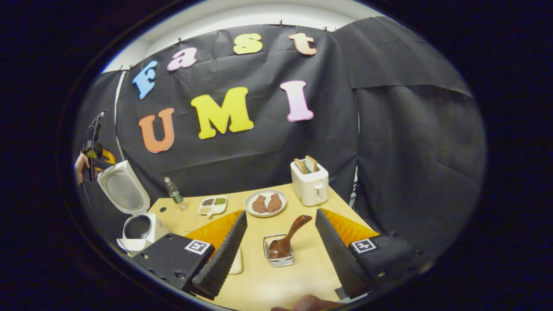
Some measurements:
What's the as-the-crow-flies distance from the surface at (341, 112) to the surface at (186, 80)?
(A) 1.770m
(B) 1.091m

(B) 1.091m

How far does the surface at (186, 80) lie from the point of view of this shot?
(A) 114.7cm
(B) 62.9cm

(B) 62.9cm

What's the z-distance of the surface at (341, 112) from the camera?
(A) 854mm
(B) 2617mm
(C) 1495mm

(A) 854mm

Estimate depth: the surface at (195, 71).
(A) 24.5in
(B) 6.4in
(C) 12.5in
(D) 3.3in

(A) 24.5in

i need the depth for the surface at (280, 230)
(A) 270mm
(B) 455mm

(B) 455mm

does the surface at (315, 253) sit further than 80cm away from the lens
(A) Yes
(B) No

(B) No

